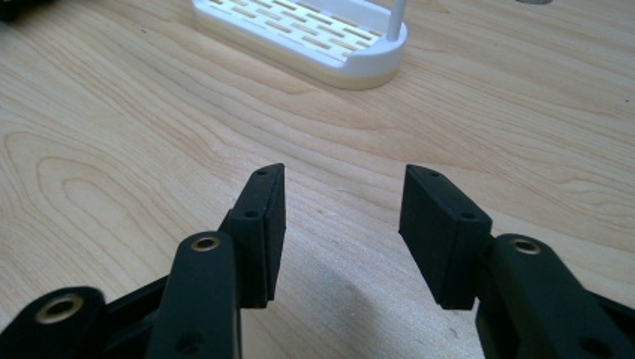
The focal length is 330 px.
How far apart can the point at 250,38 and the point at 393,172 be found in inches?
5.28

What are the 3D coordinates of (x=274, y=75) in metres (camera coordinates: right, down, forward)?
(-0.027, -0.067, 0.210)

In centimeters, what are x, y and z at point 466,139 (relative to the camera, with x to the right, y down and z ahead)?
(8.4, -2.2, 18.3)

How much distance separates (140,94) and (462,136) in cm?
19.0

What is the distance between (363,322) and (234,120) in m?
0.124

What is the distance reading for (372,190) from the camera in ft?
0.519

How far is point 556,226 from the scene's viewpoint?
0.151 meters

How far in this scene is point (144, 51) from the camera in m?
0.219

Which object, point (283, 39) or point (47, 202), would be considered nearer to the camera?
point (47, 202)

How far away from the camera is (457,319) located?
124 millimetres

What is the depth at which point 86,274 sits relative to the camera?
0.422 feet

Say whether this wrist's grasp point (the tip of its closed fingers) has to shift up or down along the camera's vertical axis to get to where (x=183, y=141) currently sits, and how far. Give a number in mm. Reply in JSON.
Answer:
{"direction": "up", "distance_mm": 27}

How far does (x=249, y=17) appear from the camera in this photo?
0.758 ft

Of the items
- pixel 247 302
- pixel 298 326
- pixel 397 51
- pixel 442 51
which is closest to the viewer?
pixel 247 302

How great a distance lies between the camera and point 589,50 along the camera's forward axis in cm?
24.9

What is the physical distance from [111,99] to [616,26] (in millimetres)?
391

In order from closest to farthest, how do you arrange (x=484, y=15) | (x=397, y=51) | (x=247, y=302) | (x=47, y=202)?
(x=247, y=302) → (x=47, y=202) → (x=397, y=51) → (x=484, y=15)

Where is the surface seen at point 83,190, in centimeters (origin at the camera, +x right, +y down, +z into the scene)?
(-11.0, 0.5, 15.2)

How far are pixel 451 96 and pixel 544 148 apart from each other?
6.0cm

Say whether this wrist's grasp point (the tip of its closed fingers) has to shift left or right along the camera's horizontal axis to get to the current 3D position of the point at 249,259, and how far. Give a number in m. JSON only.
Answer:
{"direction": "left", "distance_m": 0.024}

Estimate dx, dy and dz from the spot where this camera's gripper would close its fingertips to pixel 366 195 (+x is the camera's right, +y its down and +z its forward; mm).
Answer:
(15, 1, 44)

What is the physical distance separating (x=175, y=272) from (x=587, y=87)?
276mm

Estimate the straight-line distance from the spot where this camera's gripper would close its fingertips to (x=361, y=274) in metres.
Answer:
0.039

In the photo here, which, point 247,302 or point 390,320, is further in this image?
point 390,320

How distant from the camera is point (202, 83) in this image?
0.202m

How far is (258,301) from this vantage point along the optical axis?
0.077 metres

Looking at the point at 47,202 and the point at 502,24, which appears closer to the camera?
the point at 47,202
